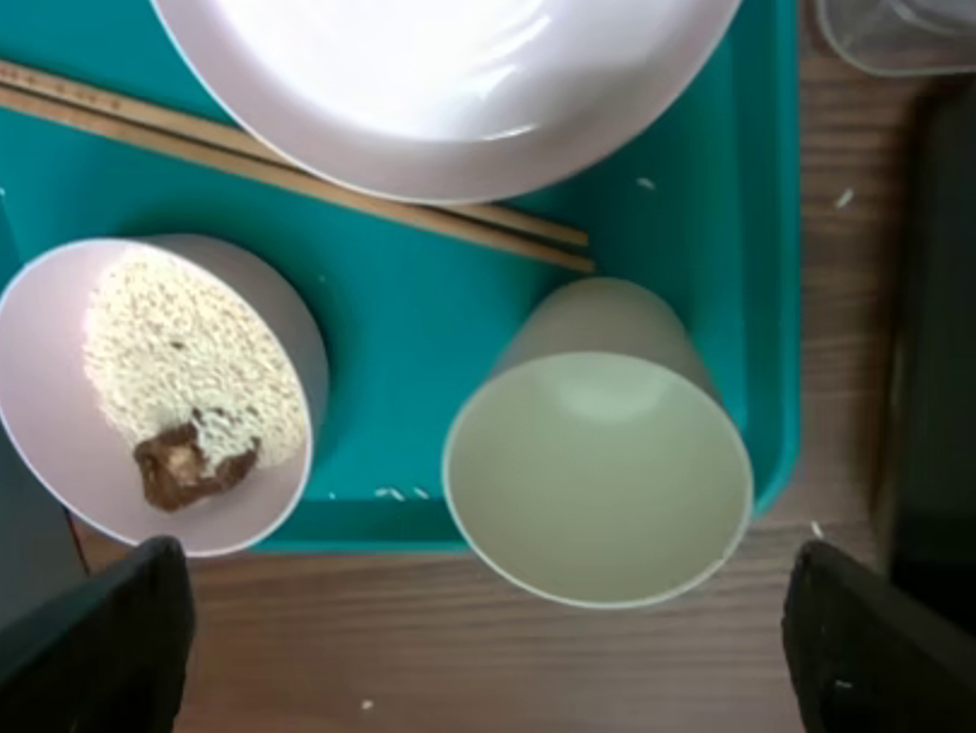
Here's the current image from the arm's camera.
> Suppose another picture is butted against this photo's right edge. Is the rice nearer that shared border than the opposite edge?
No
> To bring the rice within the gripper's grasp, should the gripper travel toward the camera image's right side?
No
